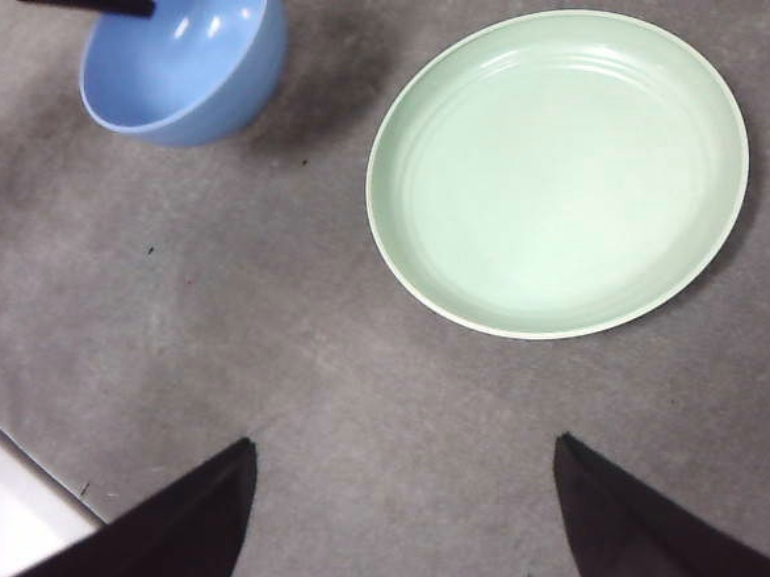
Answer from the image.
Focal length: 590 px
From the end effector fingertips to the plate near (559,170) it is 261 millimeters.
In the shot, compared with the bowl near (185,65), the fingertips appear lower.
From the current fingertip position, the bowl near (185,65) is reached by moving 158 millimeters to the left, 84 millimeters up and 362 millimeters forward.
